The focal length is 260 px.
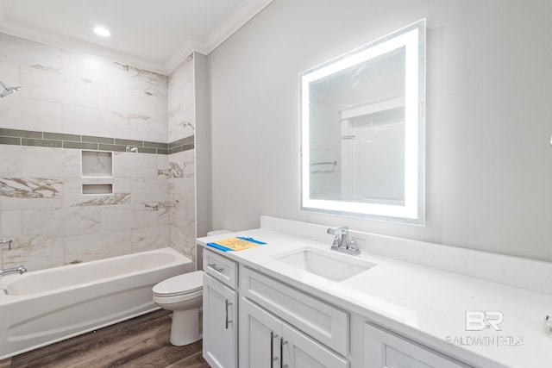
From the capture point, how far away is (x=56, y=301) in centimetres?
204

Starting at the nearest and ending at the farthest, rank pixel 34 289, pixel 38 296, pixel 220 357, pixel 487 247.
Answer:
1. pixel 487 247
2. pixel 220 357
3. pixel 38 296
4. pixel 34 289

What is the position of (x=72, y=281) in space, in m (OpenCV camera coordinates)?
(-2.05, 0.98, 2.58)

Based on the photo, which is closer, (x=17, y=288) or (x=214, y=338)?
(x=214, y=338)

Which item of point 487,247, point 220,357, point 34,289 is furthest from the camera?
point 34,289

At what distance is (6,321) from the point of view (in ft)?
6.08

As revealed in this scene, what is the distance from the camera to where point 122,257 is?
2865mm

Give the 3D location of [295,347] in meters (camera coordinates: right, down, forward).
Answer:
(0.08, 0.65, 1.02)

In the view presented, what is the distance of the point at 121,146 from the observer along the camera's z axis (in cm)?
293

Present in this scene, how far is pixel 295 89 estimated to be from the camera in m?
1.77

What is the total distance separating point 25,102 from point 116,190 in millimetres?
1113

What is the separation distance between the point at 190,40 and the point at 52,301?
2617mm

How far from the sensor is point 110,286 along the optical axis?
228cm

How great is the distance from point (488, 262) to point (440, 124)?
579 mm

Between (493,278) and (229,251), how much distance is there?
1.14 metres

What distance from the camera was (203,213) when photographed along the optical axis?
2.71 m

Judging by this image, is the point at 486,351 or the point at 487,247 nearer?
the point at 486,351

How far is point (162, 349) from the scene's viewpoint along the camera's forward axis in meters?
1.94

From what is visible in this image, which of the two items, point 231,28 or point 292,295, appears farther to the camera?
point 231,28

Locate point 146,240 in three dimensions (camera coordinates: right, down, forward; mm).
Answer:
(-1578, 682, 3109)

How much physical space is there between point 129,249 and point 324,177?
2.58 metres

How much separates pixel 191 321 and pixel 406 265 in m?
1.70

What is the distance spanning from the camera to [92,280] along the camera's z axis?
2.68 metres
